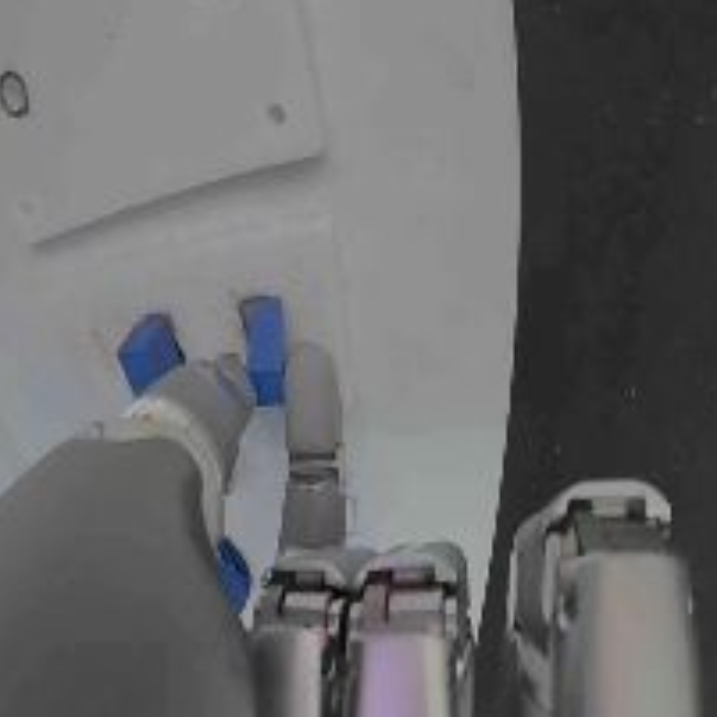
**Question:** what depth is pixel column 322, row 337 at
**Answer:** 148 millimeters.

**Question:** Distance of pixel column 633, row 422 from camera < 200 millimeters? True or false?
**Answer:** True.

**Question:** From this vantage point, how far off is pixel column 340, row 155?
**Answer:** 131 millimeters.

**Question:** Give the depth of pixel column 33, row 247 relative to the camera.
**Answer:** 150 millimeters.

**Question:** Find the depth of pixel column 529, row 23.
**Answer:** 116 millimeters.

**Question:** How distant is pixel column 633, row 422 from pixel column 358, row 16?
**Answer:** 133 millimeters.

**Question:** Find the distance between pixel column 461, row 108 and the camera.
**Answer:** 122 millimeters.

